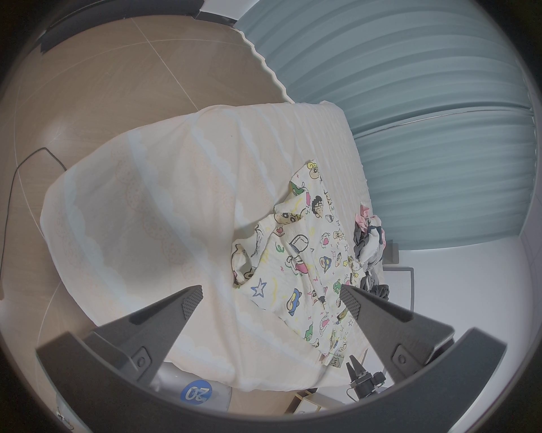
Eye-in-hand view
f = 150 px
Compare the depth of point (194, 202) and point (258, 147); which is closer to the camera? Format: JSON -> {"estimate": "point (194, 202)"}
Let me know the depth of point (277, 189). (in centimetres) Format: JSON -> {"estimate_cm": 24.0}
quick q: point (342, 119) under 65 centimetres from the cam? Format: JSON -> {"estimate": false}
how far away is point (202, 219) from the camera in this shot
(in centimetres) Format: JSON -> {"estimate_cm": 14.3}
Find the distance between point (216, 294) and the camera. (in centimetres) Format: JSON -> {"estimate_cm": 14.0}
